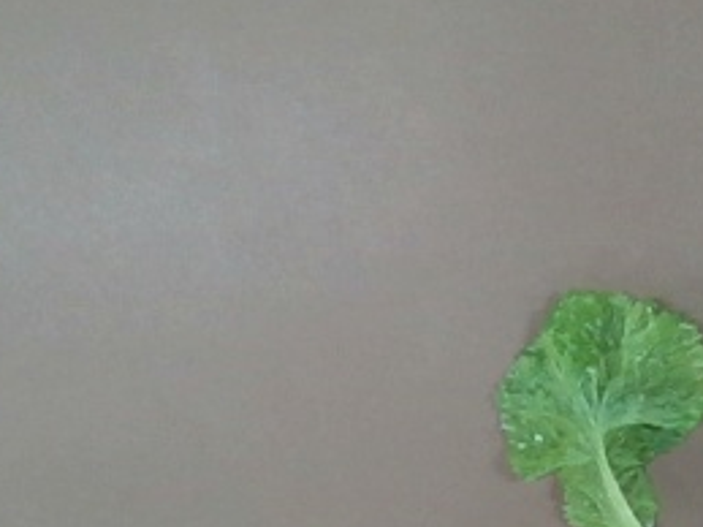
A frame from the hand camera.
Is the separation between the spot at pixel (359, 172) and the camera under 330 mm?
nope
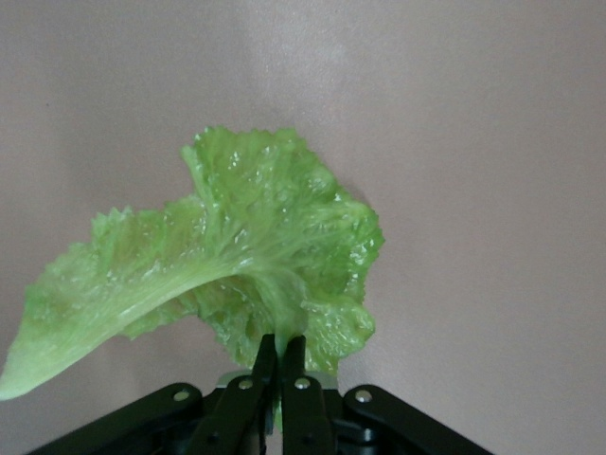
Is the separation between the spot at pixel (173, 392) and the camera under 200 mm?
yep
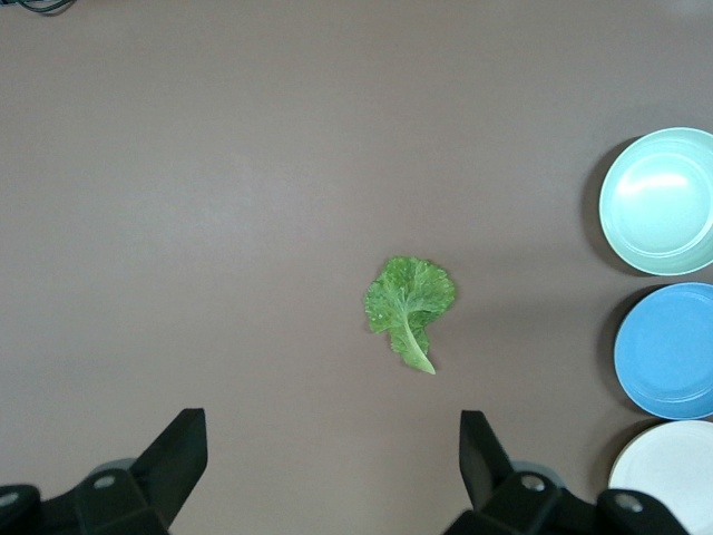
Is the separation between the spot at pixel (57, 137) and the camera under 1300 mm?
yep
